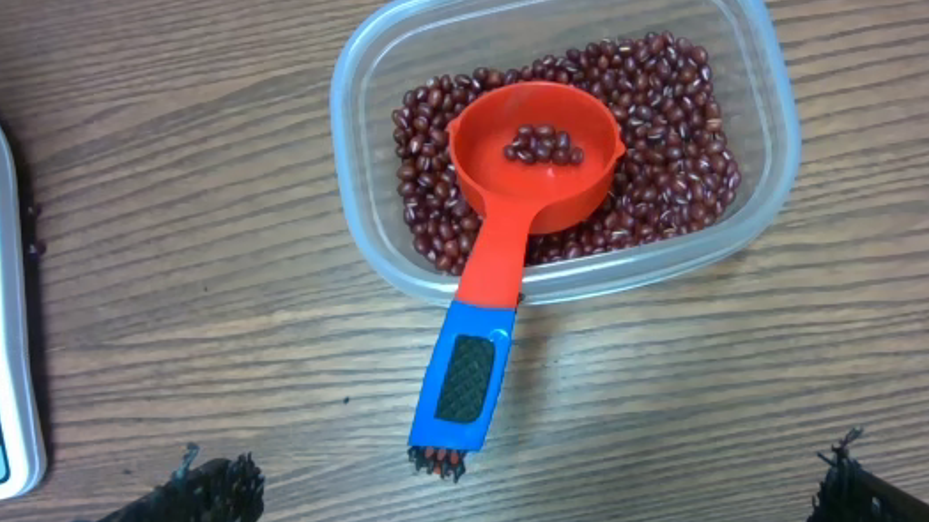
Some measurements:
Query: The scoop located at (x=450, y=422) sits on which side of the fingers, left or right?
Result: The scoop located at (x=450, y=422)? left.
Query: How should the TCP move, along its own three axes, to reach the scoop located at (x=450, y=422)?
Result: The gripper should go 1.0 inches to the left, 1.3 inches down and 2.4 inches forward.
